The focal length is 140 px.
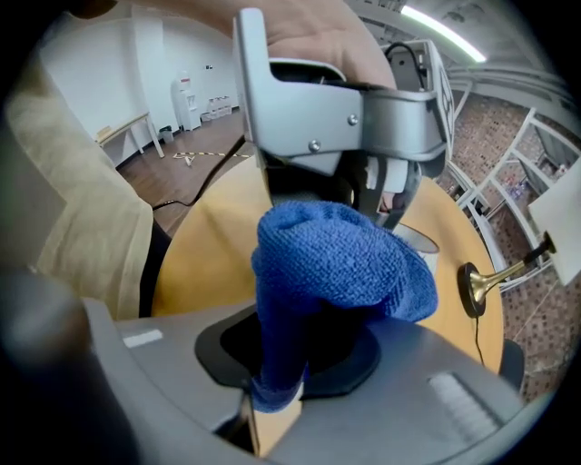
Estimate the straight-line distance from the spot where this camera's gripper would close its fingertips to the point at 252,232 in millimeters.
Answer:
97

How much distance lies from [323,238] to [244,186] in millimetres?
208

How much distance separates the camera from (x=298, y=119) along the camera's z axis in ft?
0.136

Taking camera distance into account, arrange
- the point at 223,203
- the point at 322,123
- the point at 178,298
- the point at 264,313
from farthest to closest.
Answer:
1. the point at 223,203
2. the point at 178,298
3. the point at 264,313
4. the point at 322,123

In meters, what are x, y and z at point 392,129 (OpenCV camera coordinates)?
(0.040, -0.039, 0.040)

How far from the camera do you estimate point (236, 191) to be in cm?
22.0

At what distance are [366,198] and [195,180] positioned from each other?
1805 millimetres

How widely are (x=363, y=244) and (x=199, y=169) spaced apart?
2002 millimetres

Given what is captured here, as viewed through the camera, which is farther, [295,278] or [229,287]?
[229,287]

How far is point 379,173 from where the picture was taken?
0.221 feet

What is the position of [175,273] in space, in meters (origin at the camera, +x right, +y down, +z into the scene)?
(-0.139, 0.055, 0.131)

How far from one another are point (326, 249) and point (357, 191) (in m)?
0.052

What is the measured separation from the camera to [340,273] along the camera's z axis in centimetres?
6.0

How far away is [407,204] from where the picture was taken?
77mm

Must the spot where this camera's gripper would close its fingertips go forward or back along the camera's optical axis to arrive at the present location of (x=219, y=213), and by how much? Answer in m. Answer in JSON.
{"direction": "forward", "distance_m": 0.082}

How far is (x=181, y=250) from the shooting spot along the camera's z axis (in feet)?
0.487

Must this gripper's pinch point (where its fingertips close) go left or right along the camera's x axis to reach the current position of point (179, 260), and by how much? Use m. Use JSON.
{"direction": "left", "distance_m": 0.134}

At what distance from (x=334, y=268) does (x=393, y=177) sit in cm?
6.3

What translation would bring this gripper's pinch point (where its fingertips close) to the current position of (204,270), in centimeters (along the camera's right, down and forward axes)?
(-9.5, -0.4, 3.4)

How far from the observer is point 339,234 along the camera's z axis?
6.4 centimetres

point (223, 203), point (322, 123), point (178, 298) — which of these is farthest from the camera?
point (223, 203)

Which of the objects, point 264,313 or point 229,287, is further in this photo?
point 229,287

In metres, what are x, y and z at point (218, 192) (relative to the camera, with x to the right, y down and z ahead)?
(-0.126, -0.060, 0.214)

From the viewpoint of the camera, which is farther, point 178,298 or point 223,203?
point 223,203

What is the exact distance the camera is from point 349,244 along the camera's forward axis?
62 millimetres

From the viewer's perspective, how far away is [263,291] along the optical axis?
0.071 meters

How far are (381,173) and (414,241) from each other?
0.252 metres
